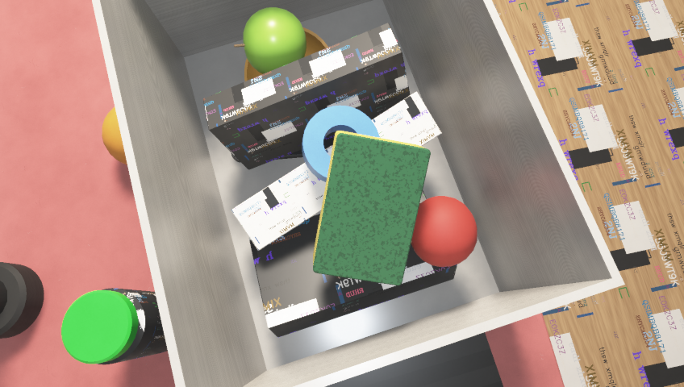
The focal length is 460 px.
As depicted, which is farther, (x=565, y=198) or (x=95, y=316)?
(x=95, y=316)

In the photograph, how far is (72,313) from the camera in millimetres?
365

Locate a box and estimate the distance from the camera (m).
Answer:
(304, 89), 0.408 m

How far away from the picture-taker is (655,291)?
1236 mm

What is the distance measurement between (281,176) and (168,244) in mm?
221

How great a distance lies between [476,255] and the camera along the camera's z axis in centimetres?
48.7

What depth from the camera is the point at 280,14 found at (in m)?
0.44

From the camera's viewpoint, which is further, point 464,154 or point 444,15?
point 464,154

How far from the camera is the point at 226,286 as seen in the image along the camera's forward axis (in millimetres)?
413

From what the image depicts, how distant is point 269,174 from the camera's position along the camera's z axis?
515mm

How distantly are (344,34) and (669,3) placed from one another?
1408mm

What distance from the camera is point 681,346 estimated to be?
1201mm

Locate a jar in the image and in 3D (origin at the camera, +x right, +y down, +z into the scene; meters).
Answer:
(113,326), at (-0.178, 0.104, 0.362)

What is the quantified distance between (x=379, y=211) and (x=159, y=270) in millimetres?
165

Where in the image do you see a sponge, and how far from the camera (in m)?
(369, 208), 0.359 m

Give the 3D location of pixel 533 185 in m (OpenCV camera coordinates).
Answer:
(0.135, -0.006, 0.327)

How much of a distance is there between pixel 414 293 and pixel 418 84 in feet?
0.77

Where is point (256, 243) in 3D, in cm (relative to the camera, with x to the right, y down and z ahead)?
(-7.9, 4.5, 42.6)

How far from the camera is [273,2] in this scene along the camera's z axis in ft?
1.68

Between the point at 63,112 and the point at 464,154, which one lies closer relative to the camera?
the point at 464,154
